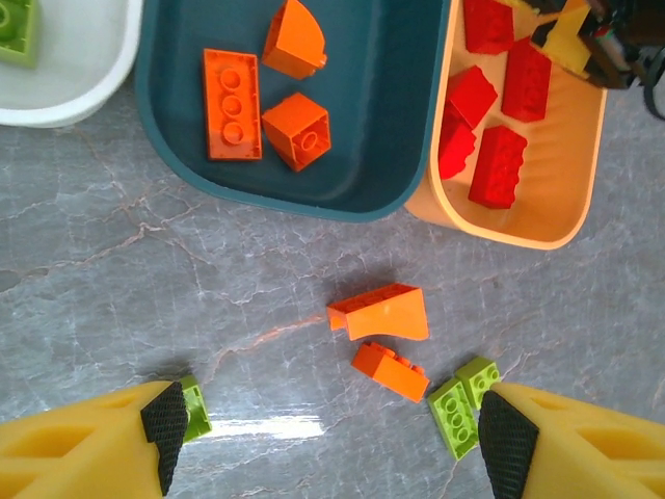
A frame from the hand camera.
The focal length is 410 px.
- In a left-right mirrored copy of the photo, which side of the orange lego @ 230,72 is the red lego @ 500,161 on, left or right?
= left
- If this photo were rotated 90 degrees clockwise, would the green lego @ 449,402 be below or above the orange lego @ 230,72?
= below
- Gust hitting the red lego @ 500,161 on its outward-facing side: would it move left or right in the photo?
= left
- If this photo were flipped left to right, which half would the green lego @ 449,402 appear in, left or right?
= left
